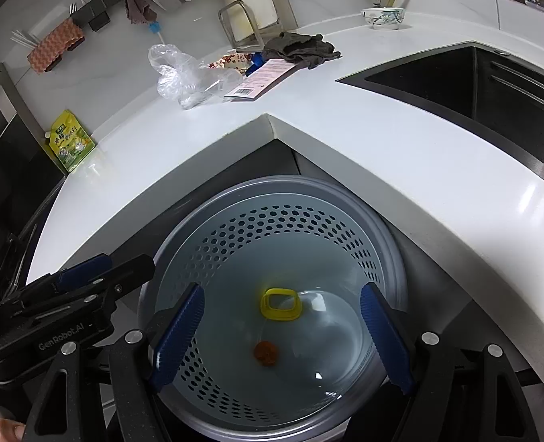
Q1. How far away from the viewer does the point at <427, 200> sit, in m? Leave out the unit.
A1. 0.119

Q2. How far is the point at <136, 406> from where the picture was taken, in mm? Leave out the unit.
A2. 43

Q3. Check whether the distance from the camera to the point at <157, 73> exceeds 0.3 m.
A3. Yes.

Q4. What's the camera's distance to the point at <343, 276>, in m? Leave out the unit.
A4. 0.328

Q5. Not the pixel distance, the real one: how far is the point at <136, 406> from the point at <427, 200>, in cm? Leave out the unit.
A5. 15.6

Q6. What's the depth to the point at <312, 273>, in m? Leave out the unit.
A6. 0.379

